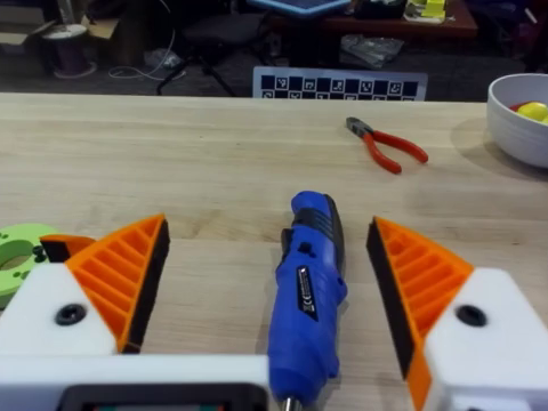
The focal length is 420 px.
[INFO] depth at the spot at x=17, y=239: 37.2 cm.
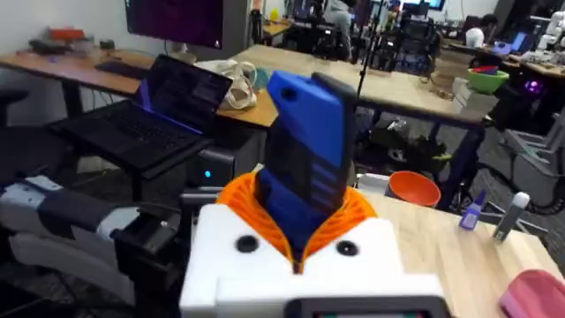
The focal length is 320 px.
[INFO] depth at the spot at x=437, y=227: 80.4 cm.
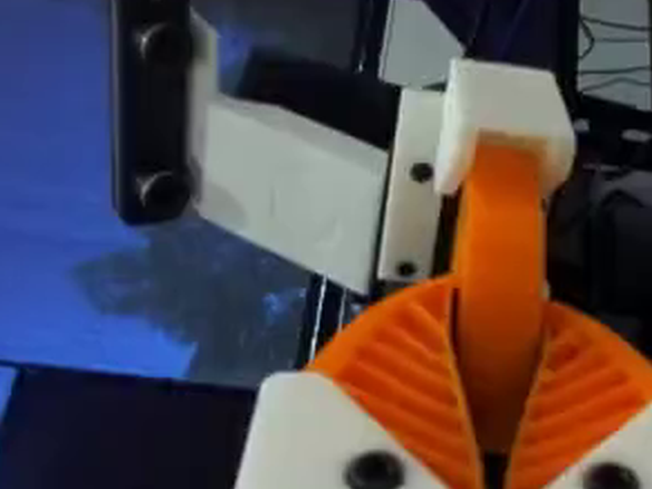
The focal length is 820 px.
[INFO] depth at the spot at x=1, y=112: 268.4 cm.
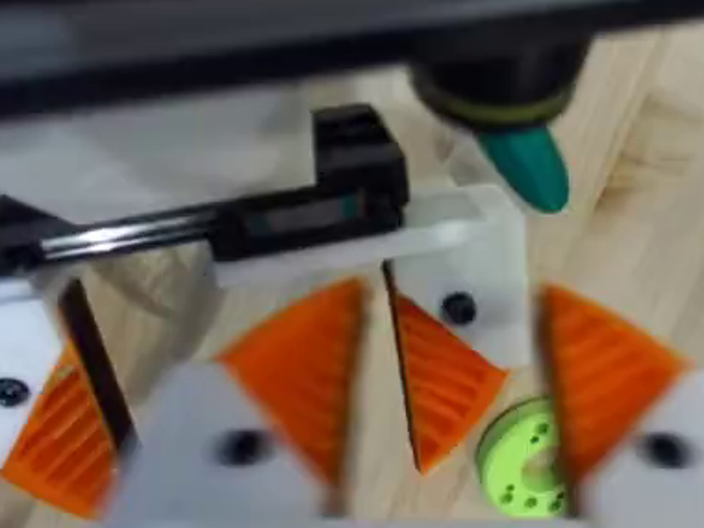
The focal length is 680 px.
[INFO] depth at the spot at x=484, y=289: 21.2 cm.
